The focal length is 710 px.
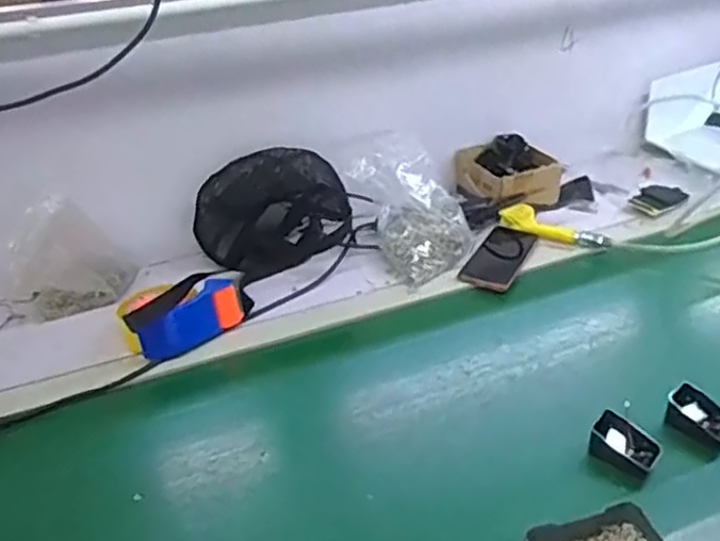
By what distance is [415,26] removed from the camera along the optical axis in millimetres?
1329

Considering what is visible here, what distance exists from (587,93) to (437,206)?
468 mm

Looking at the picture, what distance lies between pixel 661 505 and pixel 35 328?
0.843 m

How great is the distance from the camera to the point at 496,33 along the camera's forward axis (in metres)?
1.334

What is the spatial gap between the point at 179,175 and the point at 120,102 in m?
0.225

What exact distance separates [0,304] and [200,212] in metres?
0.318

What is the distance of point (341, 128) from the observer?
147.5cm

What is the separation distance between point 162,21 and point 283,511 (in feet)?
2.494

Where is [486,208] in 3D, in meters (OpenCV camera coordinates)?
(0.210, -0.104, 1.182)

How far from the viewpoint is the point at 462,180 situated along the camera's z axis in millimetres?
1227

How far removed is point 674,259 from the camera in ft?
3.633

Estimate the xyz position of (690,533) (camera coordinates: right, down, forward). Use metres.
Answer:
(0.316, 0.251, 0.679)

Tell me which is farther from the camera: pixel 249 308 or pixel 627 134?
pixel 627 134

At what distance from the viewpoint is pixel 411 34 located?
4.385 feet

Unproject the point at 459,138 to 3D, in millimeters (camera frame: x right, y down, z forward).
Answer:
(203, -268, 1447)

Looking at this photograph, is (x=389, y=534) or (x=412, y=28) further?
(x=412, y=28)

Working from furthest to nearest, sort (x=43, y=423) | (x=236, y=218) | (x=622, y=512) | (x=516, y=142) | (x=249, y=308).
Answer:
(x=516, y=142)
(x=236, y=218)
(x=249, y=308)
(x=43, y=423)
(x=622, y=512)

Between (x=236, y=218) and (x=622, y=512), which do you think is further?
(x=236, y=218)

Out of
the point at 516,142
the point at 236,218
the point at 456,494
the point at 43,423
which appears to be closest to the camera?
the point at 456,494

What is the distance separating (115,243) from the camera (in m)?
1.356

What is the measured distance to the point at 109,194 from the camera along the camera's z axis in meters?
1.279

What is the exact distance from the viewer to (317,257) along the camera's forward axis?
111.7 centimetres

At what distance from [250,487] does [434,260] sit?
0.461 meters
